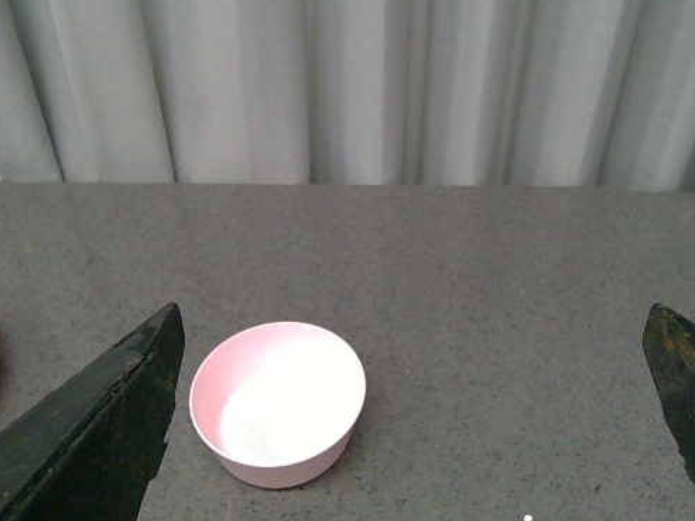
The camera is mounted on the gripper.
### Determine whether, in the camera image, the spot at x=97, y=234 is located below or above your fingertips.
above

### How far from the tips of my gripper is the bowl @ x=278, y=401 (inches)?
14.6 inches

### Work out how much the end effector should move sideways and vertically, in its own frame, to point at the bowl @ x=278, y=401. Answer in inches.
left: 2.7 inches, down: 11.5 inches

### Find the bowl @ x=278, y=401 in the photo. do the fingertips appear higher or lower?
higher

